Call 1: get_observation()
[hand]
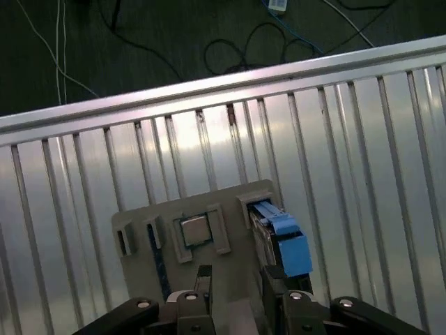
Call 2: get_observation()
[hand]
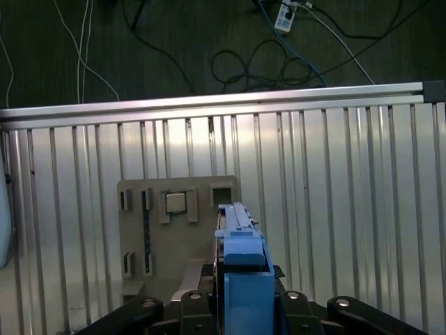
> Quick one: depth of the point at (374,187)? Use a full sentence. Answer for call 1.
The distance from the camera to the point at (374,187) is 36.1 centimetres.
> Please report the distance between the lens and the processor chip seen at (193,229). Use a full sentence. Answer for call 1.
Measured from the camera, the processor chip seen at (193,229) is 33.7 centimetres away.
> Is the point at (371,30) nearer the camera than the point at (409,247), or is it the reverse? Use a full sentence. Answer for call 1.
From the camera's viewpoint, the closer of the point at (371,30) and the point at (409,247) is the point at (409,247).
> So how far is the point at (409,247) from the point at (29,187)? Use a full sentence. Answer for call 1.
distance from the point at (409,247) to the point at (29,187) is roughly 49.9 centimetres
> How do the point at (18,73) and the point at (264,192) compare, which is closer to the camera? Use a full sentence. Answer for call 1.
Comparing the point at (18,73) with the point at (264,192), the nearer to the camera is the point at (264,192).
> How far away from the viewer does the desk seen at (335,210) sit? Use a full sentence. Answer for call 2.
Along the camera's viewing axis, the desk seen at (335,210) is 48.9 centimetres out.
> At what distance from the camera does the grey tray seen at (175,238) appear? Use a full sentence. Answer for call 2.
The distance between the camera and the grey tray seen at (175,238) comes out to 47.9 centimetres.
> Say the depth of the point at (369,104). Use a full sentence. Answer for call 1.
The range from the camera to the point at (369,104) is 36.1 centimetres.
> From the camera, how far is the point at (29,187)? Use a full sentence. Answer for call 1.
The distance from the camera to the point at (29,187) is 34.6 centimetres.
